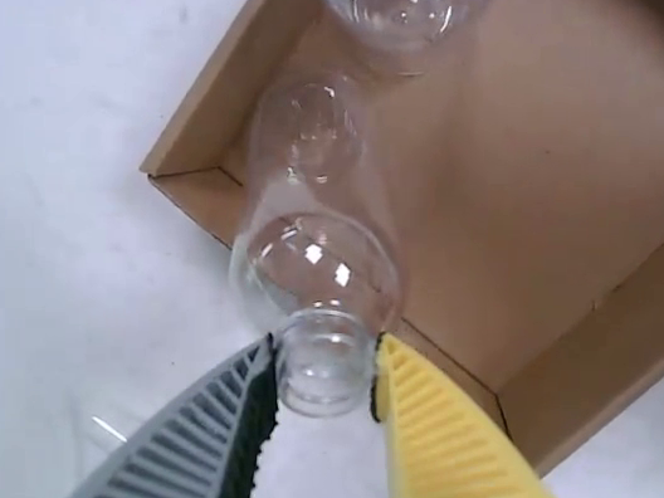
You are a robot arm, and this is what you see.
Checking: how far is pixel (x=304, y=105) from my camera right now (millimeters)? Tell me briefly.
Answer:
It's about 202 mm away.
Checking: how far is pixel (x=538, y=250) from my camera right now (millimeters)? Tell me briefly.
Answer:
It's about 214 mm away.
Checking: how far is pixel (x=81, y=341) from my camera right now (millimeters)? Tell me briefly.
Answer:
It's about 247 mm away.
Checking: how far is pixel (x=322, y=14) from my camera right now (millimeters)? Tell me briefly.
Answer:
It's about 211 mm away.
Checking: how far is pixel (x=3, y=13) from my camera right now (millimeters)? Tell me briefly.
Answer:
It's about 229 mm away.
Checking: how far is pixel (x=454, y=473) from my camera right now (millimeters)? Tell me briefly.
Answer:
It's about 90 mm away.
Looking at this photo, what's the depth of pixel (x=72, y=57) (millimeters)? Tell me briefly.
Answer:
228 mm or so.
